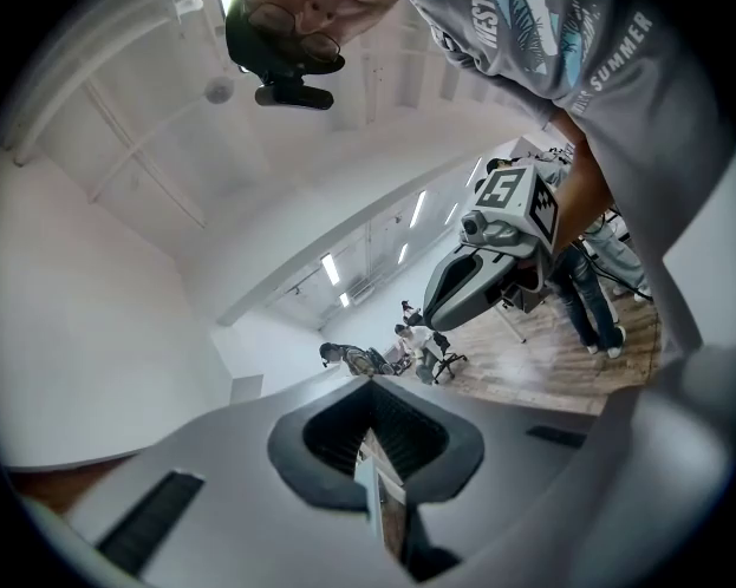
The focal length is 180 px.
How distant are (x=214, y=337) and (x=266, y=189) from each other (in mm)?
1487

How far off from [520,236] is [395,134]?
2.77m

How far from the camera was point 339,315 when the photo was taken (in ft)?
17.73

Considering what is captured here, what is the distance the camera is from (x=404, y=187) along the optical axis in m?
1.66

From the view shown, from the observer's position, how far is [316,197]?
60.33 inches

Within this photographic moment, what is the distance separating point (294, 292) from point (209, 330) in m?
2.24

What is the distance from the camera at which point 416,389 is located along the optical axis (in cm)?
8.9

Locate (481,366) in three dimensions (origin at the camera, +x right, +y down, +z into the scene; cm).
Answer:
(154.0, 99.3, 209.8)

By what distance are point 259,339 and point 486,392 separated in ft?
9.16

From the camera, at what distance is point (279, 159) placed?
5.256 feet

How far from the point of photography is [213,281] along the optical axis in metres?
1.25

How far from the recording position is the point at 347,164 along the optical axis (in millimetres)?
1687

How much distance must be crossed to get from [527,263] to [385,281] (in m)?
5.57

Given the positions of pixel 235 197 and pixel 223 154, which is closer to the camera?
pixel 223 154

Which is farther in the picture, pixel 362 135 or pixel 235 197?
pixel 362 135

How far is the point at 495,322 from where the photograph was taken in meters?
2.76

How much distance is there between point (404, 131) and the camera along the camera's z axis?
6.399 ft

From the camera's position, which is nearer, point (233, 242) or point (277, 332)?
point (233, 242)

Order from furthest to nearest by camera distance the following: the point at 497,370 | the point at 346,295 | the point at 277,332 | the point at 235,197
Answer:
1. the point at 346,295
2. the point at 277,332
3. the point at 497,370
4. the point at 235,197

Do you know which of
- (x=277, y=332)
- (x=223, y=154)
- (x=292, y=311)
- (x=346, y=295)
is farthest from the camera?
(x=346, y=295)

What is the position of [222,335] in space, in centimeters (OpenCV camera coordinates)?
(-112.6, 32.8, 114.6)

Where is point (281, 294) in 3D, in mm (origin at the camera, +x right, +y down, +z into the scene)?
(-1615, 13, 3157)

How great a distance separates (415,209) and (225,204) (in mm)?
3707
